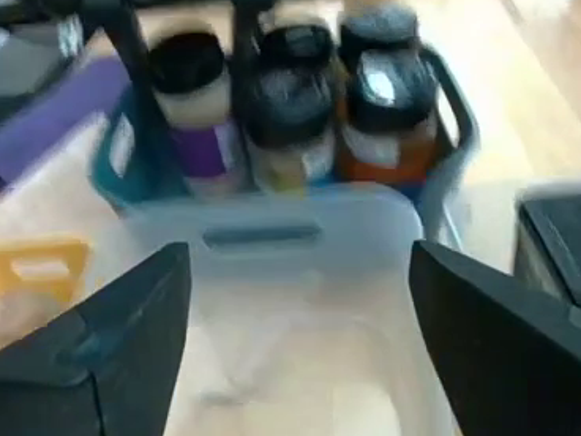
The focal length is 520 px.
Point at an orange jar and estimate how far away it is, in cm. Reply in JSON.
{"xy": [392, 89], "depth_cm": 24.5}
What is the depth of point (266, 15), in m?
0.291
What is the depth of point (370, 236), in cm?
23.8
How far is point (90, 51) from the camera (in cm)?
62.2
